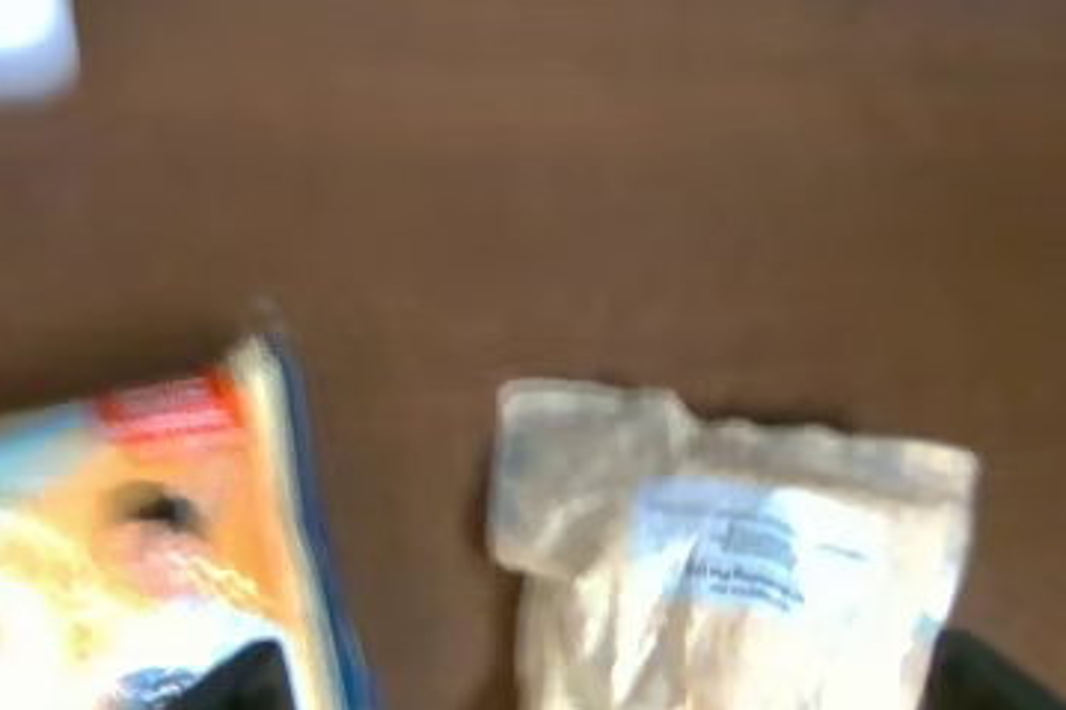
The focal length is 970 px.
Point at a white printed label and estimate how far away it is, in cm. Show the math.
Location: (776, 551)
Opposite edges: (751, 606), (766, 489)
Apparent span = √((766 − 751)² + (606 − 489)²) = 118 px
Physical span ≈ 3.3 cm
Distance = focal length × physical span ÷ apparent span = 970 × 3.3 ÷ 118 = 27.1 cm
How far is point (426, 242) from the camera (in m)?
0.307
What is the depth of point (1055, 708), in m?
0.075
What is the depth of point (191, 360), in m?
0.266
